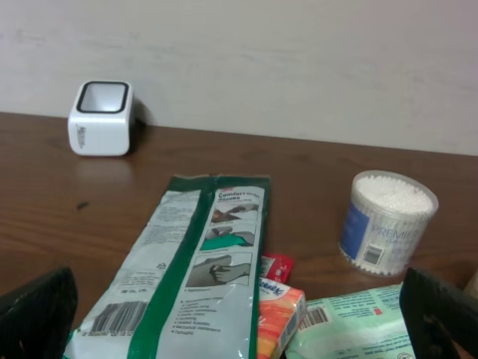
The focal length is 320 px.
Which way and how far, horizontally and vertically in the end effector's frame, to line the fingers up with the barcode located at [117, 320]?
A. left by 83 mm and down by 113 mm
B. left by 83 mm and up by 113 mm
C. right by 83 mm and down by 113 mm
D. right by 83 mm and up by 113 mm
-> A
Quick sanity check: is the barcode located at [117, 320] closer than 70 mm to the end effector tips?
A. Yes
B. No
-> B
